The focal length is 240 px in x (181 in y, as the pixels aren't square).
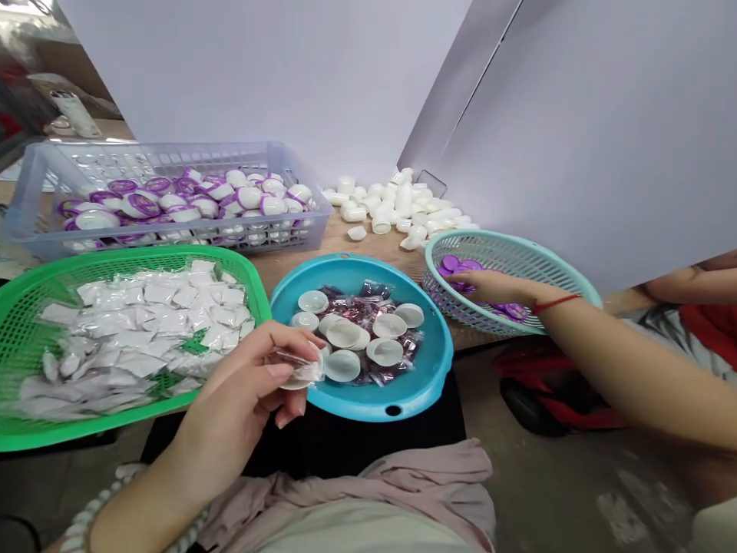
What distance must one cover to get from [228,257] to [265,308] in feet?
0.420

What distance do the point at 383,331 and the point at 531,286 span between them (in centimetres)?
21.2

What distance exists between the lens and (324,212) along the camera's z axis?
41.6 cm

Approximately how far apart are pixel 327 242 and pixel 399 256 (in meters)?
0.170

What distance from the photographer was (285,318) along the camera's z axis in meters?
0.327

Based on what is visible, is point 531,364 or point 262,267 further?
point 531,364

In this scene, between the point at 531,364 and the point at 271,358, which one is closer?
the point at 271,358

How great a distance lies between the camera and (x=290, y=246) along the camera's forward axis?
49.1cm

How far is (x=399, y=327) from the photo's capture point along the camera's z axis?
1.144 ft

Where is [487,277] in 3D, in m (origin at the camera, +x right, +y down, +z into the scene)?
(0.182, 0.001, 0.400)

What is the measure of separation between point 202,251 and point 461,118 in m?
0.756

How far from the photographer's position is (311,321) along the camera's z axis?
326mm

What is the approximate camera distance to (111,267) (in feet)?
0.947

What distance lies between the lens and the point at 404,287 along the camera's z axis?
393 millimetres

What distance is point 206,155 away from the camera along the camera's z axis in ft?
1.487

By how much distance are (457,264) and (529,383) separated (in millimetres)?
1021

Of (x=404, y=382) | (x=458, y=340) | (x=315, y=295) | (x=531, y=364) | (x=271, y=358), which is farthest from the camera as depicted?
(x=531, y=364)

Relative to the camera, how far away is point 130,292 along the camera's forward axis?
291mm

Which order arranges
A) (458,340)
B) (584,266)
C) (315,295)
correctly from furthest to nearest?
(584,266)
(458,340)
(315,295)

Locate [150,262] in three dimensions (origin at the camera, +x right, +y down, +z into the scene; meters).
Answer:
(-0.310, -0.027, 0.306)

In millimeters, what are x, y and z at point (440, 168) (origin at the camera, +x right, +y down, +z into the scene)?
(234, -476, 841)

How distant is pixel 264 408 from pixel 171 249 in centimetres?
30.1

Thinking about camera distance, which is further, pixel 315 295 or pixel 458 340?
pixel 458 340
